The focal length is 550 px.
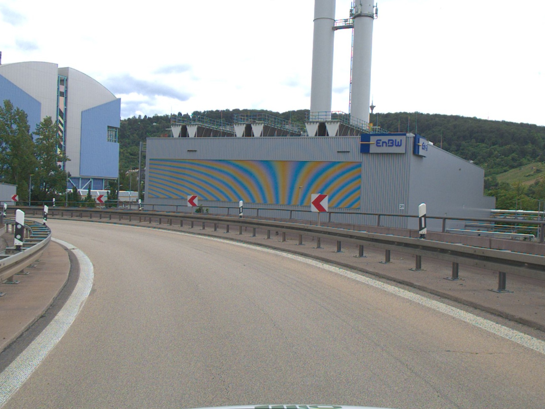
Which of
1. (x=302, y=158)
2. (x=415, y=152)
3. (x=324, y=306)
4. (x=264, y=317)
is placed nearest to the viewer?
(x=264, y=317)

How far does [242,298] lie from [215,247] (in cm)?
937

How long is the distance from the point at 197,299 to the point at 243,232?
48.4 ft

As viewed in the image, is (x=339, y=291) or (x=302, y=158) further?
(x=302, y=158)

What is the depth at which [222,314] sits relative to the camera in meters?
7.47

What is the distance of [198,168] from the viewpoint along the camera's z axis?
71.2 m

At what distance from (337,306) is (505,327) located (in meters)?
2.29

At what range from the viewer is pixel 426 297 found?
8.50 m

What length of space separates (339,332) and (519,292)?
348 centimetres

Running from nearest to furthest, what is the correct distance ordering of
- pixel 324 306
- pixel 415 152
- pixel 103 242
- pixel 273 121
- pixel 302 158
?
1. pixel 324 306
2. pixel 103 242
3. pixel 415 152
4. pixel 302 158
5. pixel 273 121

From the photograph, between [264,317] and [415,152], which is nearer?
[264,317]

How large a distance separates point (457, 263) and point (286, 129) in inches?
2755

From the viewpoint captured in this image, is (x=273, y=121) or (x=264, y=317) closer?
(x=264, y=317)

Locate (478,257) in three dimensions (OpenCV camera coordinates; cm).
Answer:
(327, 80, 874)

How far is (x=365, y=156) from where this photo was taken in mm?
60900

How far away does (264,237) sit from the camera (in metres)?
21.1

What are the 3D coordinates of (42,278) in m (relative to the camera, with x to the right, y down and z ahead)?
(-4.53, 1.38, 10.82)

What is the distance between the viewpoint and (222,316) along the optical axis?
735cm

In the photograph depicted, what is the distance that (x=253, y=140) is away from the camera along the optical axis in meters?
67.4

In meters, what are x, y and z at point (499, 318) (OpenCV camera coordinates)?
(2.84, 1.35, 6.91)

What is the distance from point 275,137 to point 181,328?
2590 inches

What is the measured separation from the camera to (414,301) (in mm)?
8161

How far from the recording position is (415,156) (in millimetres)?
60045
